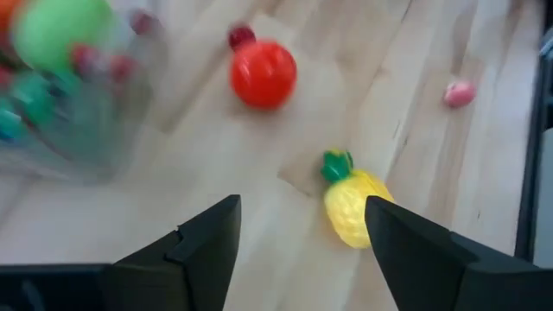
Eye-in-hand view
From the fingertips, the distance to the fruit located at <263, 72> comes to 13.0 centimetres.
From the fingertips, the distance to the yellow pineapple comes to 10.1 centimetres.
